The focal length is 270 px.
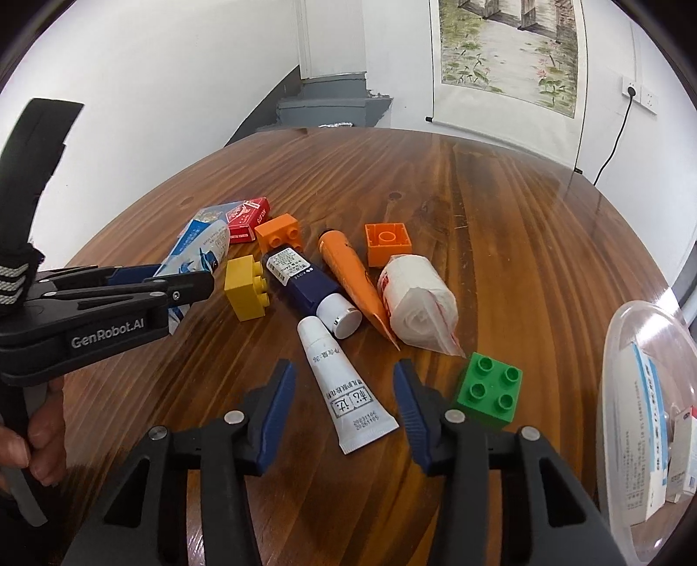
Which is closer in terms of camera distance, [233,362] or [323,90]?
[233,362]

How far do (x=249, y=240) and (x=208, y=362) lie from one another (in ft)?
0.424

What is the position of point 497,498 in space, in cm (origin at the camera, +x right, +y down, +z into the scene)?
(7.5, 9.8, 8.7)

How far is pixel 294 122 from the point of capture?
156.1cm

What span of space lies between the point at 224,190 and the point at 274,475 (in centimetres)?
38.0

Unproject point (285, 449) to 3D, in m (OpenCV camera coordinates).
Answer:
(-0.029, 0.076, 0.117)

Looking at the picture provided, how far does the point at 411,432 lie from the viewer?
84mm

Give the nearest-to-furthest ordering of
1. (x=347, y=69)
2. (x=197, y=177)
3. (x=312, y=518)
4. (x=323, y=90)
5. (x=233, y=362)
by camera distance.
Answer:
1. (x=312, y=518)
2. (x=233, y=362)
3. (x=197, y=177)
4. (x=347, y=69)
5. (x=323, y=90)

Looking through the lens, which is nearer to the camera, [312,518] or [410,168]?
[312,518]

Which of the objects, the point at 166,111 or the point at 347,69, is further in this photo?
the point at 347,69

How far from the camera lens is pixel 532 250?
0.213 meters

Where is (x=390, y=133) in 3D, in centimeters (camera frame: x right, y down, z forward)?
(11.3, -38.4, 53.9)

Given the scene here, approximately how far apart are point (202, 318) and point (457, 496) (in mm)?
192

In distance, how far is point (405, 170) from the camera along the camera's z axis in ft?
1.158

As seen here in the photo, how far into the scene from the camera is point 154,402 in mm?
133

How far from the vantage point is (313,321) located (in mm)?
152

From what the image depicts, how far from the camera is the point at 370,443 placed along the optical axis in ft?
0.386

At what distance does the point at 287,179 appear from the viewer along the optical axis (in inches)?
13.87

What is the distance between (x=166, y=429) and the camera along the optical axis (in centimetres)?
6.4

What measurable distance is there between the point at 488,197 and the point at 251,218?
0.924 ft

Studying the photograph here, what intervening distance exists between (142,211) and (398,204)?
16.94 inches

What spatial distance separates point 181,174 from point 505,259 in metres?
0.635

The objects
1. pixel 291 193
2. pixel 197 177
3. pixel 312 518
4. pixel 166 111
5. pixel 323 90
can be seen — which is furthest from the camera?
pixel 323 90
